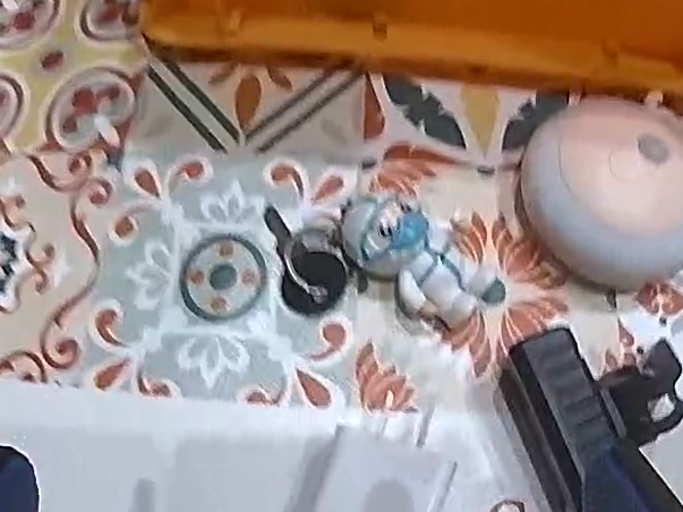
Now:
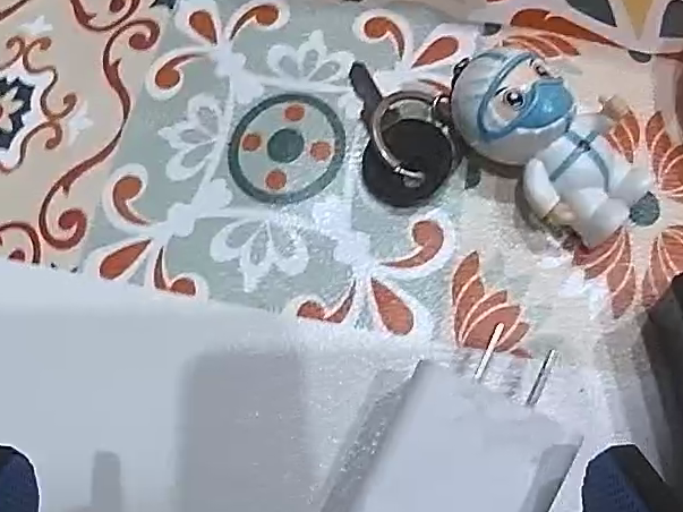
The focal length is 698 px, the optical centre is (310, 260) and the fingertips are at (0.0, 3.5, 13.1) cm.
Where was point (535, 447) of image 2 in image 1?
[426, 474]
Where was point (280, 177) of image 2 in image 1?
[221, 301]
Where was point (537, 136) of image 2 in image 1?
[404, 255]
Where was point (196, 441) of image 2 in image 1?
[186, 501]
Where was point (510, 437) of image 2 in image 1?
[407, 469]
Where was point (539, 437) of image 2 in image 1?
[428, 467]
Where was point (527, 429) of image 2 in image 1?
[419, 462]
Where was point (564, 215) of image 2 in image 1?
[430, 309]
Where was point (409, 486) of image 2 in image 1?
[341, 510]
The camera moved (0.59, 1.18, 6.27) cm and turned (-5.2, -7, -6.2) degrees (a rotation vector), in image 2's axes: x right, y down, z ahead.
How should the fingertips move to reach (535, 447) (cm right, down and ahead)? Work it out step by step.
In image 1: (426, 474)
Lens distortion: too large to triangulate
Estimated depth: about 12.3 cm
Right of the camera: about 4.2 cm
Down from the camera: about 3.5 cm
From the fingertips = (right, down, depth) - fingertips = (4.2, 3.5, 12.3) - (0.0, 3.5, 13.1) = (4.2, 0.0, -0.8) cm
If I closed now, would that point be between the fingertips? maybe
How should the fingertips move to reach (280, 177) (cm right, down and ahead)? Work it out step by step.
In image 1: (221, 301)
Lens distortion: small
Without the rotation = (221, 301) rotated by (5.2, 7, 6.2) degrees = (306, 232)
Shift in y = 232 - 177 = 55 px
Pixels from centre = 232 - 260 = -28 px
Depth = (focal length * move down - pixels from centre * move ahead) / shift = (698 * 1.18 - (-28) * 6.27) / 55 = (823.64 - (-175.56)) / 55 = 999.2 / 55 = 18.2 cm
Right of the camera = (x - centre x) * depth / focal length = (280 - 310) * 18.2 / 698 = -0.8 cm
Down from the camera = (y - centre y) * depth / focal length = (177 - 260) * 18.2 / 698 = -2.2 cm
From the fingertips = (right, down, depth) - fingertips = (-0.8, -2.2, 18.2) - (0.0, 3.5, 13.1) = (-0.8, -5.7, 5.1) cm
If I closed now, would that point be between the fingertips? no
